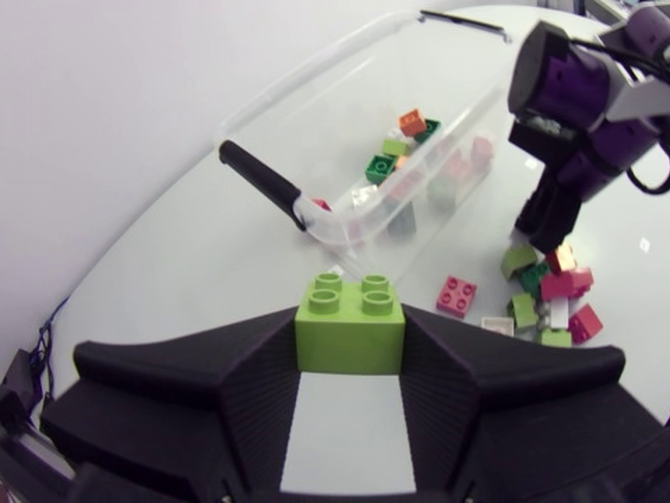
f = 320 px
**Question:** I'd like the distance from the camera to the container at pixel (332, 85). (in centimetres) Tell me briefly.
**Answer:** Looks like 31.1 centimetres.

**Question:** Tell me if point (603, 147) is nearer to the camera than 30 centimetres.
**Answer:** yes

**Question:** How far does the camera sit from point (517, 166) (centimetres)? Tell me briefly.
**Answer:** Looks like 35.5 centimetres.

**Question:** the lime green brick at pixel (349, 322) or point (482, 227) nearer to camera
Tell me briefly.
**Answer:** The lime green brick at pixel (349, 322) is closer to the camera.

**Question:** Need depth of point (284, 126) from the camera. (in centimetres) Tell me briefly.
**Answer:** Somewhere near 30.1 centimetres.

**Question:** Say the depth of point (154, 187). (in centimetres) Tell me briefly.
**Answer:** Somewhere near 53.0 centimetres.

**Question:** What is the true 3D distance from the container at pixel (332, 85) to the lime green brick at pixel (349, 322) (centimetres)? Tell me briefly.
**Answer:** Estimated: 29.6 centimetres.

